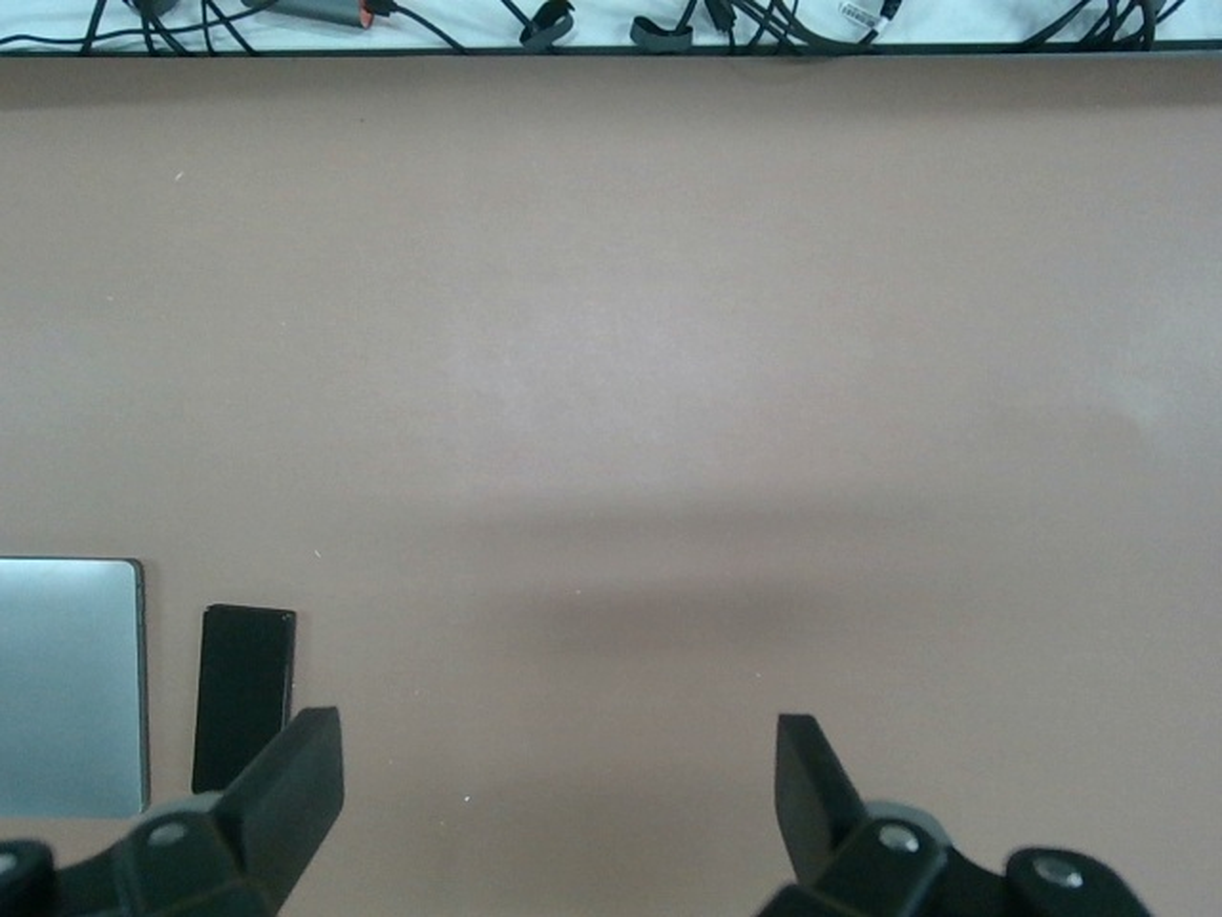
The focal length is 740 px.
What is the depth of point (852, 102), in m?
0.567
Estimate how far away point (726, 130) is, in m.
0.569
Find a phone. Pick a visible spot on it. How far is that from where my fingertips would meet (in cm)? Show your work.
Where the fingertips would meet: pixel (567, 730), depth ≈ 16.4 cm
Phone: pixel (243, 698), depth ≈ 59.2 cm
Forward = object depth - fingertip depth = 59.2 - 16.4 = 42.8 cm
Right of the fingertips ≈ -29.0 cm
Down from the fingertips ≈ 13.1 cm
Total distance = sqrt(forward^2 + right^2 + down^2) = sqrt(42.8^2 + (-29.0)^2 + 13.1^2) = 53.3 cm
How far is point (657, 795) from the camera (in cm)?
59.9
